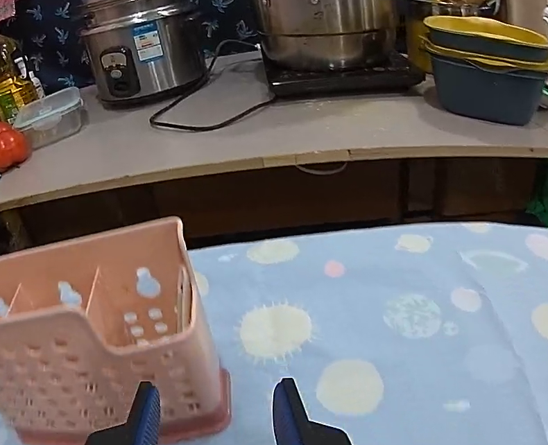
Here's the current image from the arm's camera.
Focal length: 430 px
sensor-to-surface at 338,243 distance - 17.3 inches.
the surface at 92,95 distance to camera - 40.9 inches.
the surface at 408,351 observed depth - 12.6 inches.
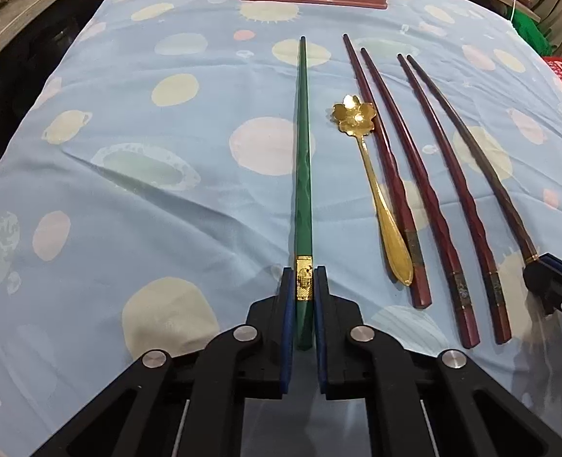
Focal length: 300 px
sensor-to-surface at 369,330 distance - 3.0 inches.
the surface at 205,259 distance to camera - 5.2 inches.
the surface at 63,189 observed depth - 5.6 inches.
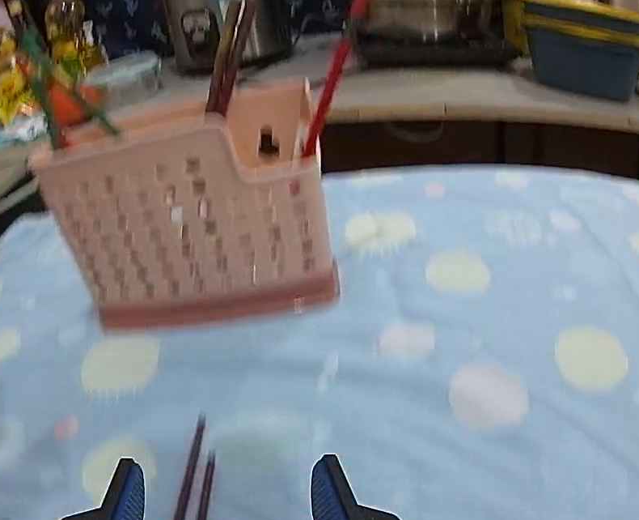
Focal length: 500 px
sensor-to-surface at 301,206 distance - 12.4 inches.
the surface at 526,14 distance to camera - 26.3 inches.
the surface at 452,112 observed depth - 25.1 inches.
